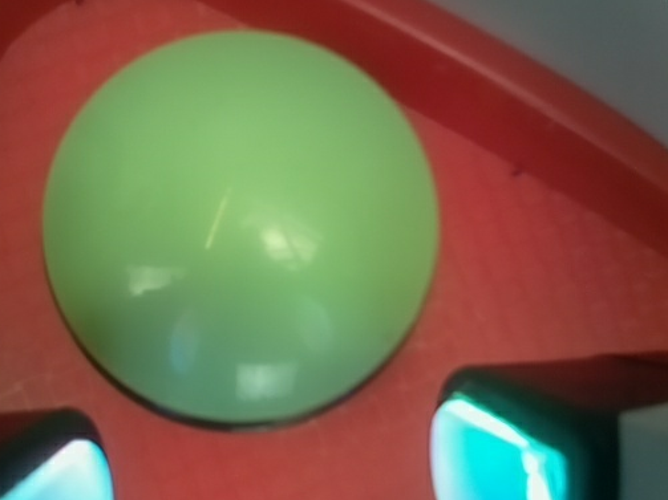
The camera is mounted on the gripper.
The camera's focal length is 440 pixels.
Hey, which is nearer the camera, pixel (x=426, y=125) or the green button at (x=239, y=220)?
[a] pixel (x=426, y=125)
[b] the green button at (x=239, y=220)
b
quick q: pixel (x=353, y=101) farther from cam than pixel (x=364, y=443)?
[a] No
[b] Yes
a
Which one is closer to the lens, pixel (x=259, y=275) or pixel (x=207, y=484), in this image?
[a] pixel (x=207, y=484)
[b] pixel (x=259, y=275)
b
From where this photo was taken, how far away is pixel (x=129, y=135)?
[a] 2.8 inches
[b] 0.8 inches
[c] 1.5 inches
a
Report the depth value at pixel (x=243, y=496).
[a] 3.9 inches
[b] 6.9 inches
a
